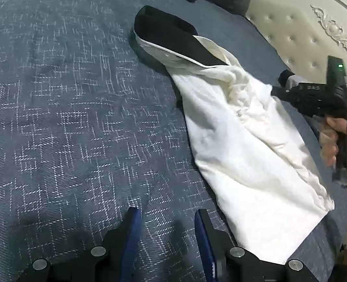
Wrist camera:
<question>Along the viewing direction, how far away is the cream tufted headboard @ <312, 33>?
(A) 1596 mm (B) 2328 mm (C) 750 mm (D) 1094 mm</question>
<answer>(C)</answer>
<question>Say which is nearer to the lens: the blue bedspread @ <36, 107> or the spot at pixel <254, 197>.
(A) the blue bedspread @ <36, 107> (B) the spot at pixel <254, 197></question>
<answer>(A)</answer>
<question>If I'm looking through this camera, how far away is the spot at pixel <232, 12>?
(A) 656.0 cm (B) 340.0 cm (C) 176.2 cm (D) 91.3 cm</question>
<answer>(D)</answer>
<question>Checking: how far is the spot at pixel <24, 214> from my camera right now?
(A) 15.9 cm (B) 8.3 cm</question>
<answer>(B)</answer>
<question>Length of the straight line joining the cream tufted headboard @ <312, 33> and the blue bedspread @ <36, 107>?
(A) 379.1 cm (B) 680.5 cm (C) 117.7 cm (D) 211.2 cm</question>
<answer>(C)</answer>
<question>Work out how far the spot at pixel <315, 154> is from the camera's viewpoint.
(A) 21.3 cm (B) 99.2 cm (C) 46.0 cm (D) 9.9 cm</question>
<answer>(C)</answer>
